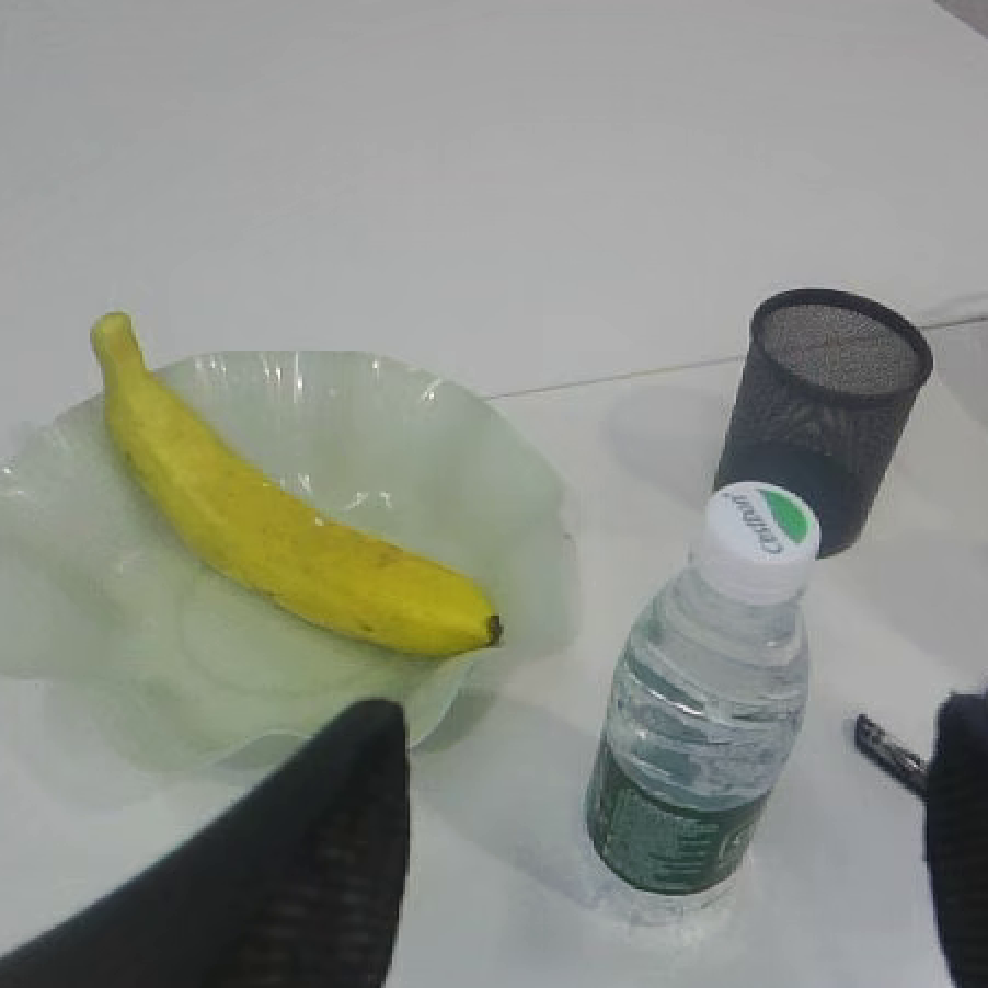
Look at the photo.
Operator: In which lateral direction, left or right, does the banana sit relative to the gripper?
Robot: Left, I think.
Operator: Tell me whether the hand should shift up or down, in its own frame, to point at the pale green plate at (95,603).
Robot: You'd move down.
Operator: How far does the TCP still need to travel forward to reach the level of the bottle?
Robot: Approximately 15.8cm.
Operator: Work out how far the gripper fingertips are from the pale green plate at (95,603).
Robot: It measures 37.0cm.
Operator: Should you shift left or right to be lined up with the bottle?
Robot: Right, judging by the image.
